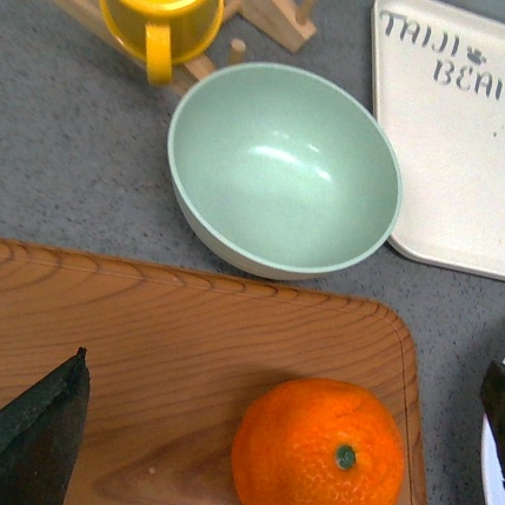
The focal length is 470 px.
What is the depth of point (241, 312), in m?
0.268
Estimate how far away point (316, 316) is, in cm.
27.9
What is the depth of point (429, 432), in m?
0.284
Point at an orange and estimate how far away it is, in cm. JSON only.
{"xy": [318, 464], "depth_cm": 17.9}
